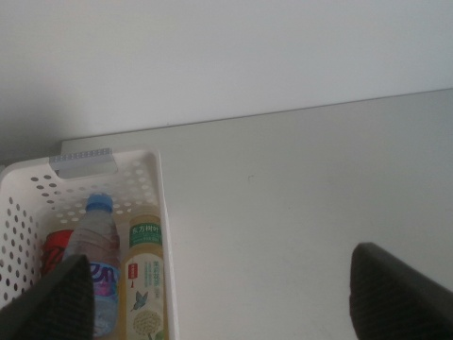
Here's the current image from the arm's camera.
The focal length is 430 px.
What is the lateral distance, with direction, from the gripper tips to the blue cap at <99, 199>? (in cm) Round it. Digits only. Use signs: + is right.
-14
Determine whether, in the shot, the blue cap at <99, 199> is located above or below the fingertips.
above
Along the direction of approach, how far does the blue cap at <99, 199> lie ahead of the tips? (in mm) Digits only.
384
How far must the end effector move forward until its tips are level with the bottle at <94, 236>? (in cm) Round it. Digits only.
33
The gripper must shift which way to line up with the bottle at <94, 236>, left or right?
left
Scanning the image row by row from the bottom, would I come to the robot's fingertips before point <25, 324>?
no
